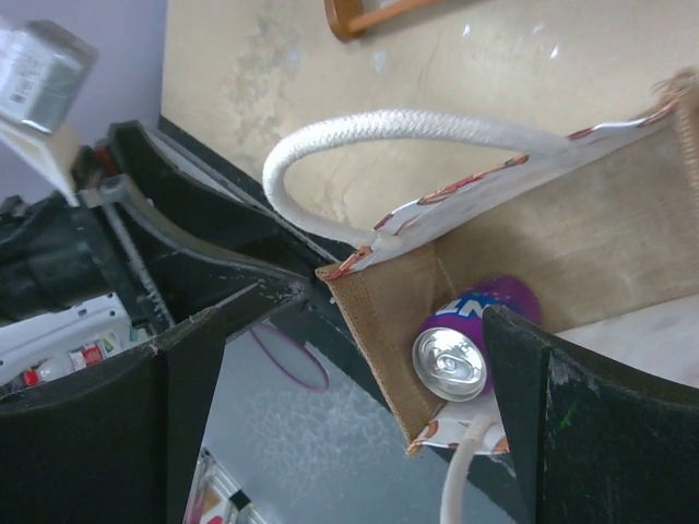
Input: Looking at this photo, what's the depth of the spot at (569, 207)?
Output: 0.321 m
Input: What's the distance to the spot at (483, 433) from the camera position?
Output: 0.254 m
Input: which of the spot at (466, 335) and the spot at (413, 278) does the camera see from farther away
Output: the spot at (413, 278)
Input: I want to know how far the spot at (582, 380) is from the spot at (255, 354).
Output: 0.573 m
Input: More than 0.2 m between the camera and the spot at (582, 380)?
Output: no
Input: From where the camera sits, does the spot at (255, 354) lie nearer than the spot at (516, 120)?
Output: no
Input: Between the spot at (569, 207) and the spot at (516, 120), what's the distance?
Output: 0.079 m
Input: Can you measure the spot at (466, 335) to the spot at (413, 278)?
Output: 0.083 m
